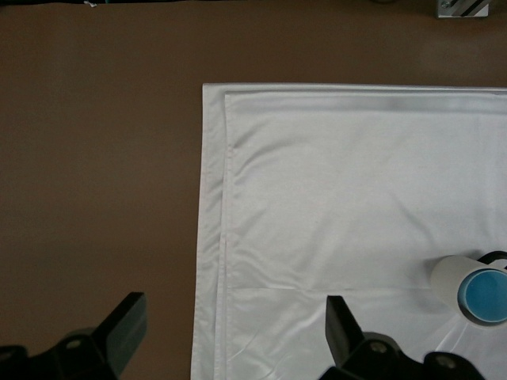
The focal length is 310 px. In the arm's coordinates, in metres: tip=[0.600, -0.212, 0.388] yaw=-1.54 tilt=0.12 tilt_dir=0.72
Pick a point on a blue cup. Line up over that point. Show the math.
Blue cup: at (483, 290)
Spot straight below the gripper: (268, 229)
Offset right in the picture: about 0.317 m
Offset up in the picture: about -0.086 m
Picture right, in the arm's axes = (cos(yaw), sin(yaw)) = (cos(-1.54), sin(-1.54)) = (0.031, -1.000)
Picture up, in the arm's axes = (-sin(yaw), cos(yaw)) = (1.000, 0.031)
Move = offset right * picture right + offset up * picture up = 0.317 * (0.031, -1.000) + (-0.086) * (1.000, 0.031) = (-0.076, -0.320) m
New position = tip + move = (0.600, -0.212) + (-0.076, -0.320) = (0.524, -0.532) m
Distance to move = sqrt((-0.076)^2 + (-0.320)^2) = 0.329 m
Lined up before the move (within 0.02 m)? 0.329 >= 0.02, so no
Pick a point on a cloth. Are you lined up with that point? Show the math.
Cloth: at (338, 189)
Spot straight below the gripper: (268, 229)
Offset right in the picture: about 0.125 m
Offset up in the picture: about 0.068 m
Picture right, in the arm's axes = (cos(yaw), sin(yaw)) = (cos(-1.54), sin(-1.54)) = (0.031, -1.000)
Picture up, in the arm's axes = (-sin(yaw), cos(yaw)) = (1.000, 0.031)
Move = offset right * picture right + offset up * picture up = 0.125 * (0.031, -1.000) + 0.068 * (1.000, 0.031) = (0.072, -0.123) m
New position = tip + move = (0.600, -0.212) + (0.072, -0.123) = (0.672, -0.335) m
Distance to move = sqrt(0.072^2 + (-0.123)^2) = 0.143 m
Lined up (within 0.02 m)? 0.143 >= 0.02, so no
